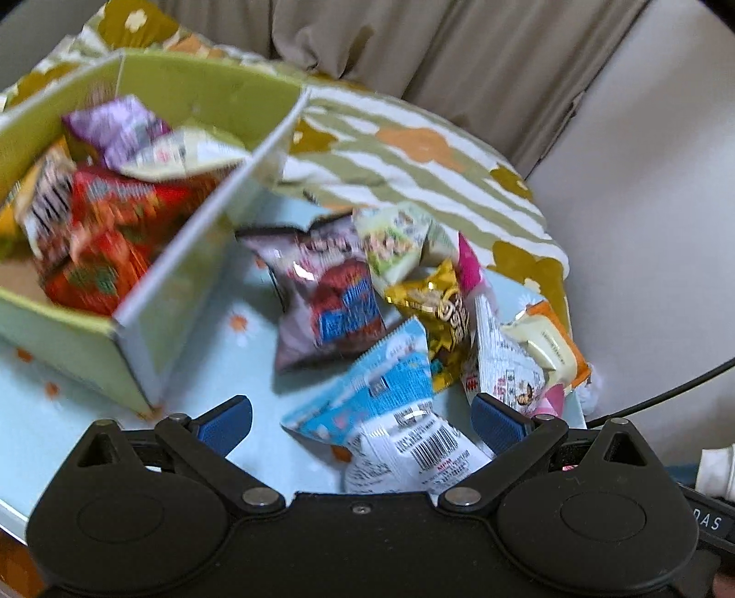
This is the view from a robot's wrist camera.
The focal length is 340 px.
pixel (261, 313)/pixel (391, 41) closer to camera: pixel (261, 313)
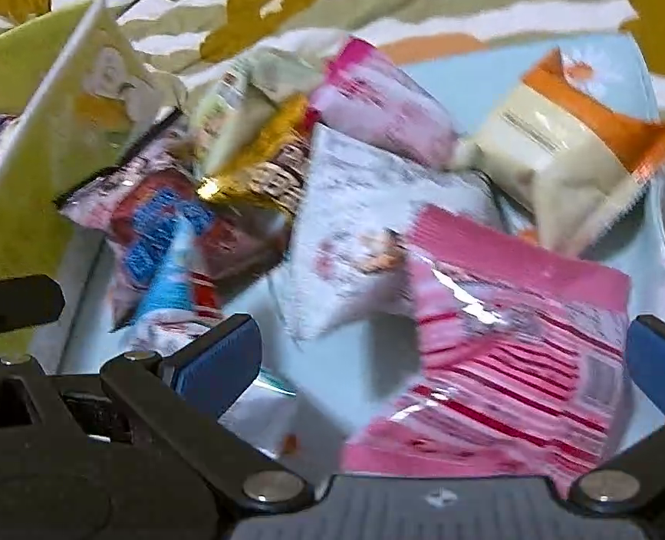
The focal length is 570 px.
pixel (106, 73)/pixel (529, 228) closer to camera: pixel (529, 228)
